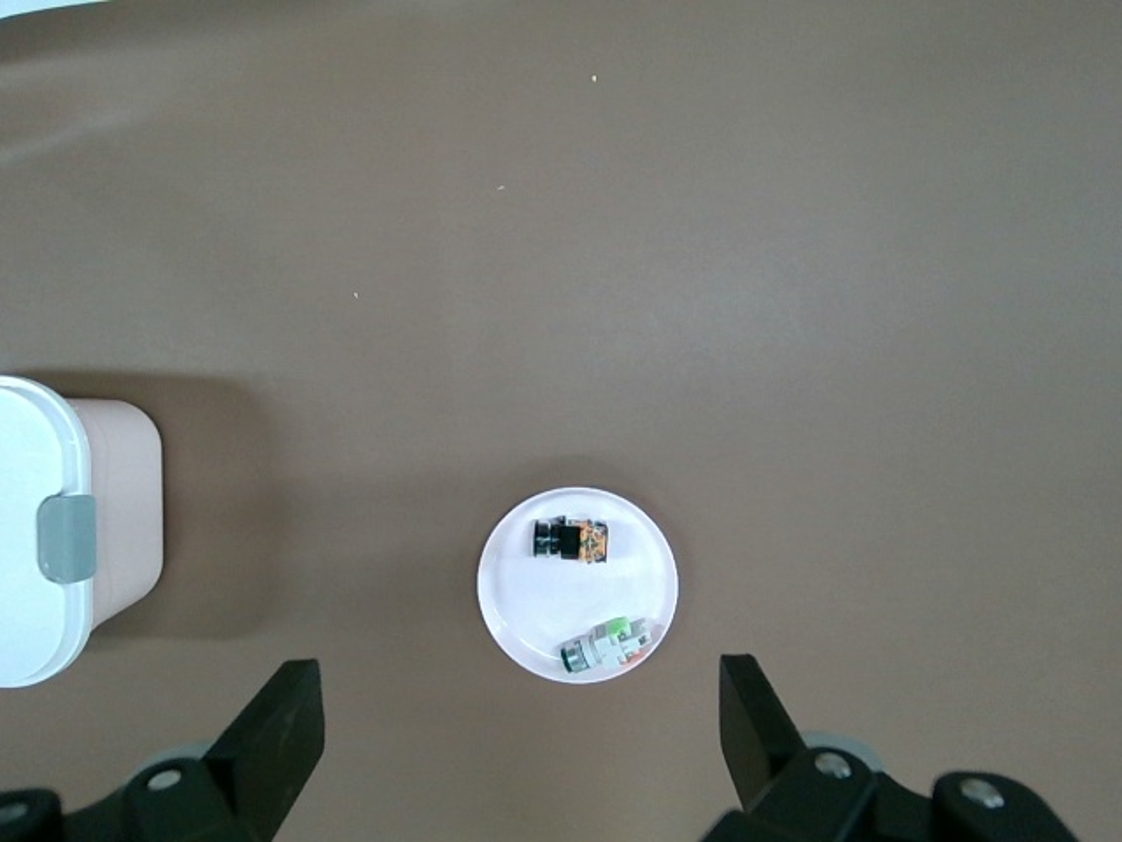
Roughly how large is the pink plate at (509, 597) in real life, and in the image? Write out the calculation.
Real size: about 18.6 cm
Opposite edges: (477, 585), (677, 585)
Size in pixels = 677 - 477 = 200 px
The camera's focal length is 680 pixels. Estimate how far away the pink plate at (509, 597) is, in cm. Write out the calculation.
Depth = focal length * real size / size in pixels = 680 * 18.6 / 200 = 63.2 cm
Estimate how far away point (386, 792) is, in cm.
66.3
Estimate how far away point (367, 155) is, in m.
0.625
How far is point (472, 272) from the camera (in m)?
0.627
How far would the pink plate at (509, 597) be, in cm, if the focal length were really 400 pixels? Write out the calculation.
Depth = focal length * real size / size in pixels = 400 * 18.6 / 200 = 37.2 cm
